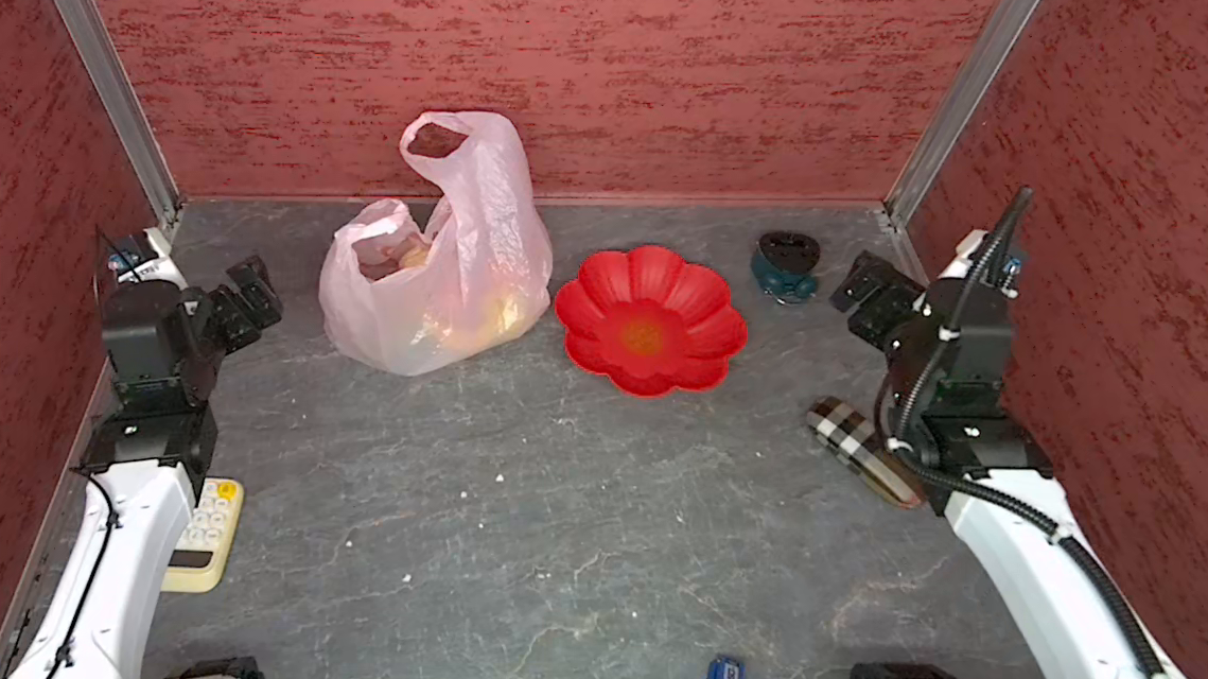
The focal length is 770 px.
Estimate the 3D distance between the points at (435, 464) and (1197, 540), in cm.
78.7
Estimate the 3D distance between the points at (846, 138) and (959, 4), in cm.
23.4
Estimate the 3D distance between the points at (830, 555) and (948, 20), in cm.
71.2
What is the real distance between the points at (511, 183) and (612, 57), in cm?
24.0
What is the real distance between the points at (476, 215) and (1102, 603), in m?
0.695
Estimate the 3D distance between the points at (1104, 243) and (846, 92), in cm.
38.1
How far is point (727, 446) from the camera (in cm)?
97.3
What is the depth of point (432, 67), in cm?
107.0
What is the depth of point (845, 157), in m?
1.209
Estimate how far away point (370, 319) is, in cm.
87.6
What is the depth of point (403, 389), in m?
1.020
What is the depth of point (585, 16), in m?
1.007
